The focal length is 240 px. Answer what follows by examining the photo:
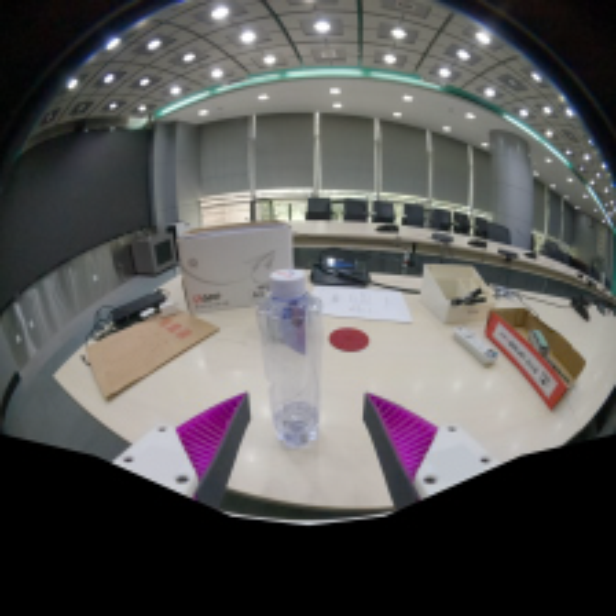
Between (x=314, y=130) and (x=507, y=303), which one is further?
(x=314, y=130)

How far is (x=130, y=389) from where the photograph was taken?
0.354 m

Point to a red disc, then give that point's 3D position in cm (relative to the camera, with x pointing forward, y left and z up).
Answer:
(350, 339), at (53.2, -9.2, -7.4)

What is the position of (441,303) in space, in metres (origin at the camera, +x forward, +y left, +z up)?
(0.588, -0.361, 0.008)

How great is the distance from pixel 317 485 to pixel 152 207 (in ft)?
16.285

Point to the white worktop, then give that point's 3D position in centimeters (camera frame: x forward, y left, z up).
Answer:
(166, 413), at (31.9, 24.0, -18.0)

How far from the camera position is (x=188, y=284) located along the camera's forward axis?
59.2 centimetres

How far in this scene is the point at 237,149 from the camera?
420.2 cm

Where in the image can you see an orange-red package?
[534,353]

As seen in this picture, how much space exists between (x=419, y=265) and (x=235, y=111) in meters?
4.495

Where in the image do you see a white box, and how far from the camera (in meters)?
(232, 265), 0.610 meters

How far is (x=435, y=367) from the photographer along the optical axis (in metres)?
0.431

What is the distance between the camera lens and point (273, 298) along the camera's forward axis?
0.214 metres

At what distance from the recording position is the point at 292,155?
434.8 cm

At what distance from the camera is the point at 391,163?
4455mm

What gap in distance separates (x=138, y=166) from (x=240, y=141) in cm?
225.9

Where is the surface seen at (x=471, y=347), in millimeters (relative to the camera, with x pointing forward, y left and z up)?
(455, -374, -95)

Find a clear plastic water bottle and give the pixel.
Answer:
[290, 353]

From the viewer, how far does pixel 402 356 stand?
473mm

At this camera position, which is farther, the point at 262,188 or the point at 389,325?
the point at 262,188

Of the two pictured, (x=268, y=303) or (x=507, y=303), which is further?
(x=507, y=303)

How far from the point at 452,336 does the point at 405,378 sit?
22.0 cm
